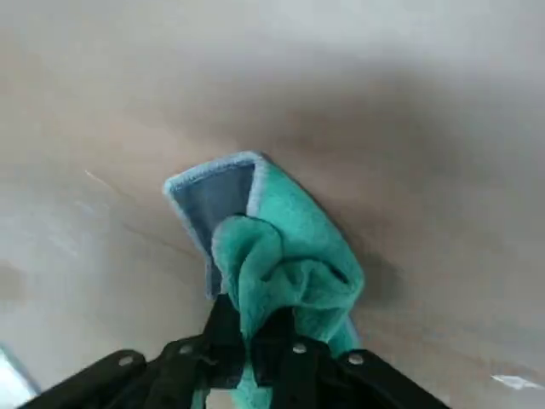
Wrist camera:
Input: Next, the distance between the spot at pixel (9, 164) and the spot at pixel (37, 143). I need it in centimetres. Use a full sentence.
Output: The estimated distance from the spot at pixel (37, 143) to the spot at pixel (9, 164) is 3 centimeters.
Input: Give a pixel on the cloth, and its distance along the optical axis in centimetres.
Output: (289, 256), 14 centimeters
